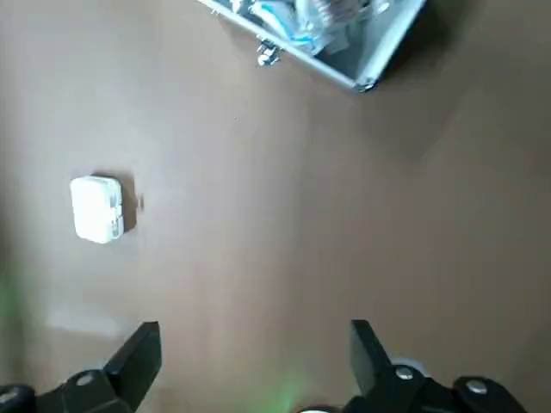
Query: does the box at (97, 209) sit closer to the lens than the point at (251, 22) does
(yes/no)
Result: No.
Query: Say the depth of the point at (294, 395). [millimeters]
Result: The point at (294, 395) sits about 666 millimeters away.
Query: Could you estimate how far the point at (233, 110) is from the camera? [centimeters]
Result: Estimated at 51.5 centimeters.
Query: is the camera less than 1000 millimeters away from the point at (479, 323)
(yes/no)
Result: Yes.
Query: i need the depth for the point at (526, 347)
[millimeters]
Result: Around 554 millimeters.
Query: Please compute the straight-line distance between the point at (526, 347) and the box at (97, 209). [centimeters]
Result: About 75.3 centimeters, straight-line.
